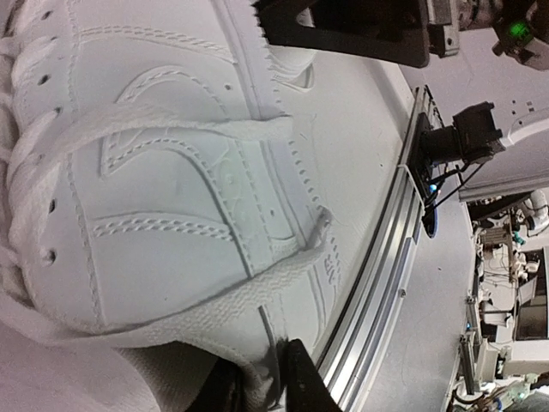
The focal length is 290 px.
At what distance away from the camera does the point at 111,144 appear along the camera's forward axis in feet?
0.219

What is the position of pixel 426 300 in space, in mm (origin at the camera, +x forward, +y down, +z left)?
(395, 158, -251)

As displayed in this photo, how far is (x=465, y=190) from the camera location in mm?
647

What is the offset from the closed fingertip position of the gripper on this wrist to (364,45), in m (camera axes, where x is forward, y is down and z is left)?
(0.023, -0.123, -0.044)

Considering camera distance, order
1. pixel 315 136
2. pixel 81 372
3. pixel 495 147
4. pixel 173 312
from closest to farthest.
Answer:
pixel 173 312
pixel 81 372
pixel 315 136
pixel 495 147

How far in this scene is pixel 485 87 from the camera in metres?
0.474

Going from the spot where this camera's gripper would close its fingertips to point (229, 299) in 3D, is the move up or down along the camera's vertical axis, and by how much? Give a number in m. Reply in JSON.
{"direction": "up", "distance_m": 0.029}

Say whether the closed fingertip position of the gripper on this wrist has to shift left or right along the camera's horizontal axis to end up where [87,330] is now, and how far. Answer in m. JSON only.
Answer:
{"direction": "left", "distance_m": 0.045}

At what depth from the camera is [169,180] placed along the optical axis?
7.0 centimetres

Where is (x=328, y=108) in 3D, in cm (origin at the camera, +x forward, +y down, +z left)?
(29.8, -9.8, -6.5)

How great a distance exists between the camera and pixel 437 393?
43.1cm

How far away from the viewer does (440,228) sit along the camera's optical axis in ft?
1.594

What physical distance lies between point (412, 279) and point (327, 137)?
23.3 cm

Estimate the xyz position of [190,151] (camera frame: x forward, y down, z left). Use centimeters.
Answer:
(7.3, -1.3, 2.0)

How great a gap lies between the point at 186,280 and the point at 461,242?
0.766m

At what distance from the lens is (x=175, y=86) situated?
0.252 feet

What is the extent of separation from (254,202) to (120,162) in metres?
0.037

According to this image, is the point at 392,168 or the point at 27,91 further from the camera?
the point at 392,168

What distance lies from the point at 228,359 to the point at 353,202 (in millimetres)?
261

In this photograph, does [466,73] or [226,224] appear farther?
[466,73]

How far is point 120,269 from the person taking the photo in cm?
6.2

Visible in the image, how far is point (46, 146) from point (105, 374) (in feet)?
0.409

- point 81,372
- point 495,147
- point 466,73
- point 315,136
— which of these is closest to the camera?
point 81,372

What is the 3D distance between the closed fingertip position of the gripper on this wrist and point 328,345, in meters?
0.179

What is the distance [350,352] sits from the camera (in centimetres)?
24.7

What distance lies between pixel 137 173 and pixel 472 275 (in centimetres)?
93.0
